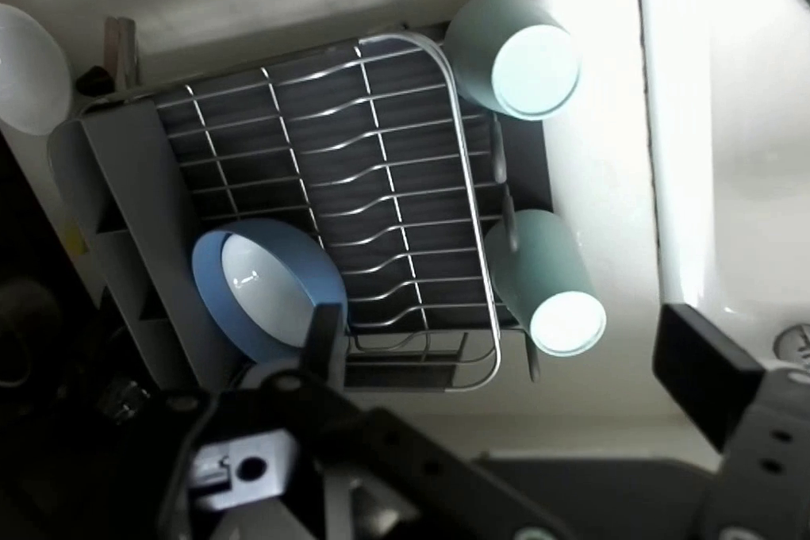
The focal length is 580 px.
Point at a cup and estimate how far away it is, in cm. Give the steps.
Position in the image: (541, 281)
Edge pixels: (503, 301), (585, 267)
Apparent span = sqrt((585 - 503)**2 + (301 - 267)**2) = 89 px
True span ~ 7.0 cm
Depth = focal length * true span / apparent span = 580 * 7.0 / 89 = 45.6 cm
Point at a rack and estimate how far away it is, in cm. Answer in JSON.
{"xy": [329, 140], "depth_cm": 54.3}
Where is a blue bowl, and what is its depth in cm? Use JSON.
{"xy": [309, 263], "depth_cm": 52.8}
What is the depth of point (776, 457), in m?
0.087
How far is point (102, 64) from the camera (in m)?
0.625
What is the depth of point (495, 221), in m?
0.529
